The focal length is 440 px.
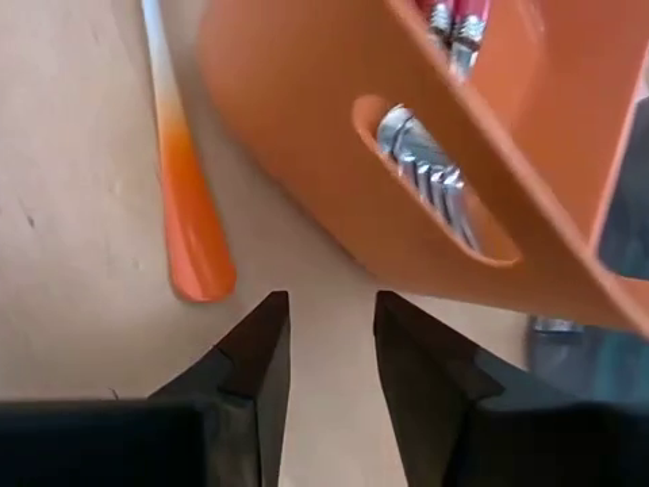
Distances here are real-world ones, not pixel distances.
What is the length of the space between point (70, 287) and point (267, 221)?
0.057m

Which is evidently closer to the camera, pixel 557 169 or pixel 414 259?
pixel 414 259

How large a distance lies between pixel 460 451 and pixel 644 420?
36mm

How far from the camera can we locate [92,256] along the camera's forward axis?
0.346ft

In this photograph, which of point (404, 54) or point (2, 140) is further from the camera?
point (2, 140)

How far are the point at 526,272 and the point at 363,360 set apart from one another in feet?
0.235

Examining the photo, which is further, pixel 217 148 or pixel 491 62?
pixel 491 62

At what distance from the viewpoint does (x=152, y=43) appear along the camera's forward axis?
118 millimetres

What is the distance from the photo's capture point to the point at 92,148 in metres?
0.109

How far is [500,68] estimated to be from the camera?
0.208 metres

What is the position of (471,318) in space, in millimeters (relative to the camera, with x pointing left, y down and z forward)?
(-59, 30, 182)

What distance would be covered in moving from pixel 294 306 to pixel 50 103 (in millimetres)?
86

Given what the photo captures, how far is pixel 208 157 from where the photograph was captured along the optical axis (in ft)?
0.414

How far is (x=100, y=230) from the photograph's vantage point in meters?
0.107

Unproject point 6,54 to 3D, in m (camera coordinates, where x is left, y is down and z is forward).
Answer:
(0.077, -0.046, 0.100)

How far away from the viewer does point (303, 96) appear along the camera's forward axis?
9.2 cm

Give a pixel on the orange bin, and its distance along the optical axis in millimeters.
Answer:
(431, 161), 152 millimeters

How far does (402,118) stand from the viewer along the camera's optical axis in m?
0.151

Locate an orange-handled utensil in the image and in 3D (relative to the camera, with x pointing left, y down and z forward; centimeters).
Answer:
(181, 203), at (3.9, -1.1, 11.8)
